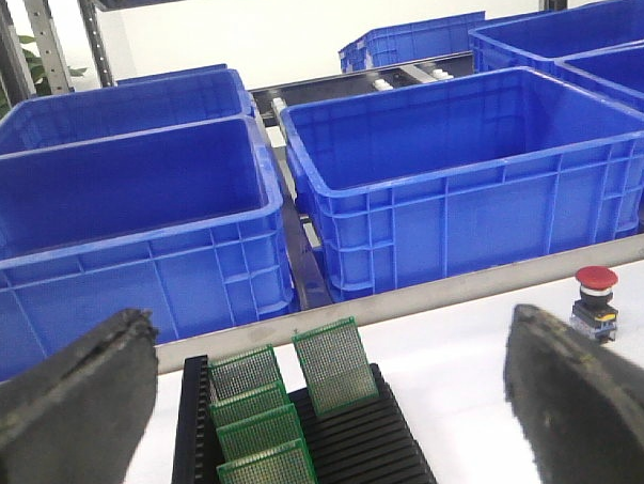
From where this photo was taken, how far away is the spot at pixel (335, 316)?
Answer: 63.0 cm.
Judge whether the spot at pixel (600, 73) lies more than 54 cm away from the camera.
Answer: Yes.
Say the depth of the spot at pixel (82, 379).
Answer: 7.9 cm.
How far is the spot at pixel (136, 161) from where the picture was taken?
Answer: 79.4 cm.
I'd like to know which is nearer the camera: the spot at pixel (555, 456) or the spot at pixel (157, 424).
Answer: The spot at pixel (555, 456).
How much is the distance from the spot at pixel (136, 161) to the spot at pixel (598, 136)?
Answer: 66.5 cm.
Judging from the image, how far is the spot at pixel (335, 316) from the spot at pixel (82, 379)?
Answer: 55.7 cm.
